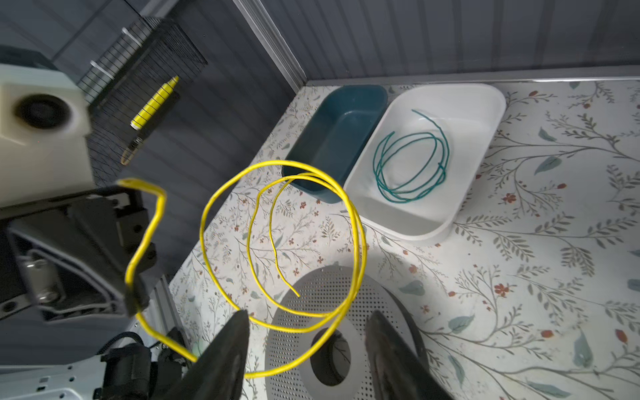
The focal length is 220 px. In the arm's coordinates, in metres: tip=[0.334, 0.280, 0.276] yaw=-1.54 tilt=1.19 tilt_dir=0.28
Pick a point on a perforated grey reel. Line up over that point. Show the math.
Perforated grey reel: pixel (325, 371)
Where the gripper would land: (417, 357)
Gap right in the picture ≈ -0.104 m
Gap up in the picture ≈ -0.012 m
Picture right, in the arm's axes = (cos(yaw), sin(yaw)) = (cos(-1.54), sin(-1.54)) = (0.031, -1.000)
Picture up, in the arm's axes = (-sin(yaw), cos(yaw)) = (1.000, 0.031)
Move = gap right × picture right + gap up × picture up = -0.104 × (0.031, -1.000) + (-0.012) × (1.000, 0.031) = (-0.015, 0.104) m
Target = tip + move = (0.334, 0.280) + (-0.015, 0.104) = (0.319, 0.384) m
Length of the move = √((-0.015)² + 0.104²) = 0.105 m
Lined up before the move (within 0.02 m)? 0.105 ≥ 0.02, so no
